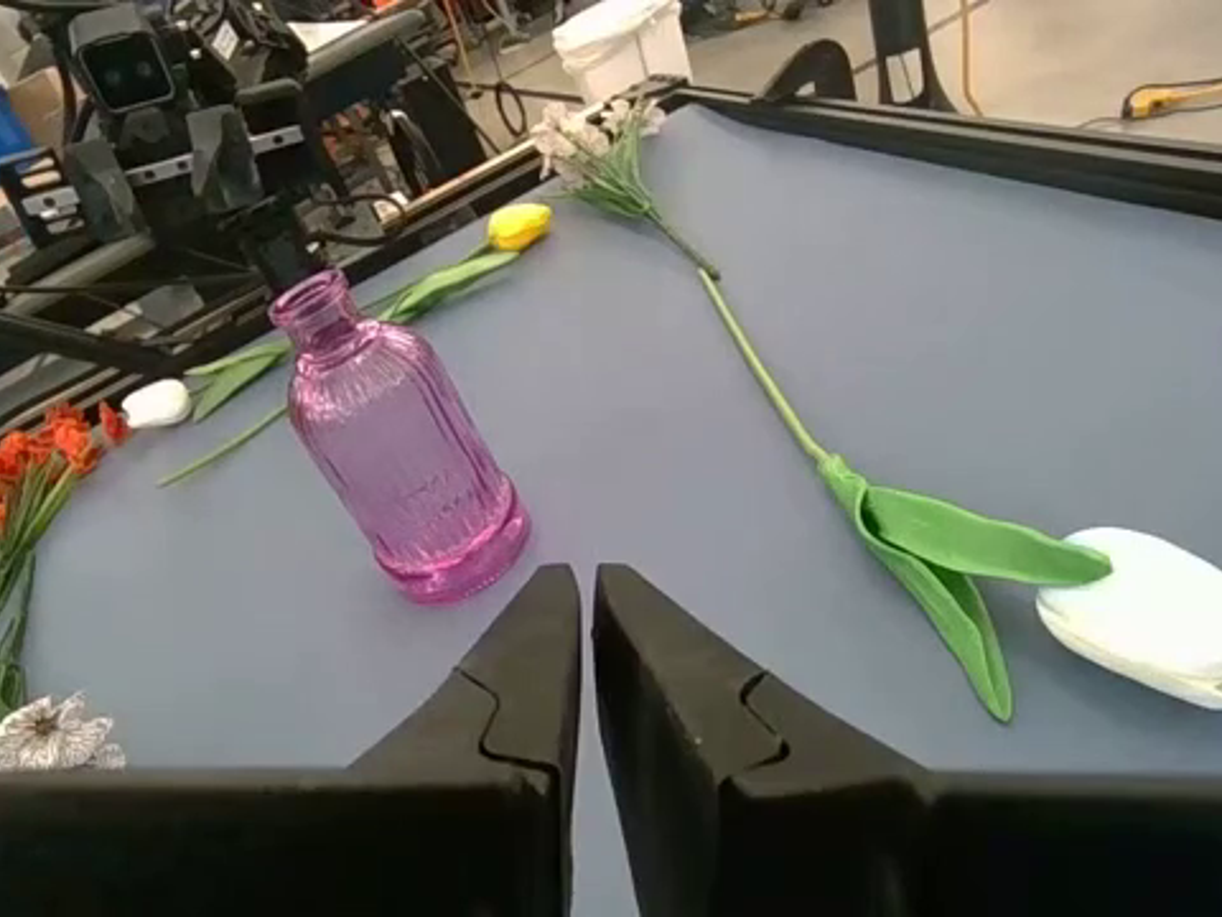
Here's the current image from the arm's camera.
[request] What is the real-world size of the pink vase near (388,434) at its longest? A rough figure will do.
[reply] 131mm
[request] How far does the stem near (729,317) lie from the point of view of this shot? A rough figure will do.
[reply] 407mm
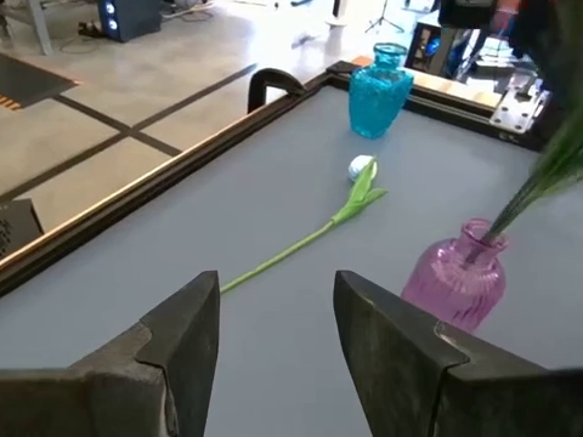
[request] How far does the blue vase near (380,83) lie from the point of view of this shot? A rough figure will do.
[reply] 551mm
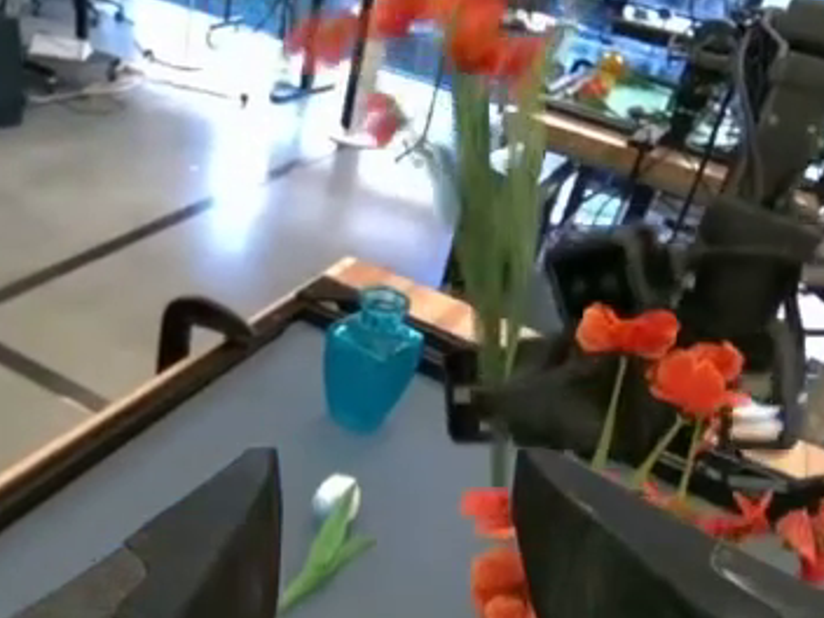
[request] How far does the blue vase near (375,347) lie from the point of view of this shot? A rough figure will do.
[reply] 663mm
